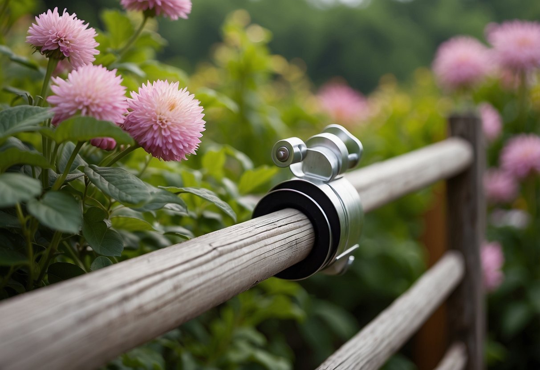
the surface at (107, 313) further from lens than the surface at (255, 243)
No

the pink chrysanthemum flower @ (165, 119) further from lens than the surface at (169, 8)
No

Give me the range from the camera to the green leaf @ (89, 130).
0.724 m

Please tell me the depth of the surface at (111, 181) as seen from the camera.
0.778 m

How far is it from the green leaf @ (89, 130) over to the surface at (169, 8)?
0.309 m

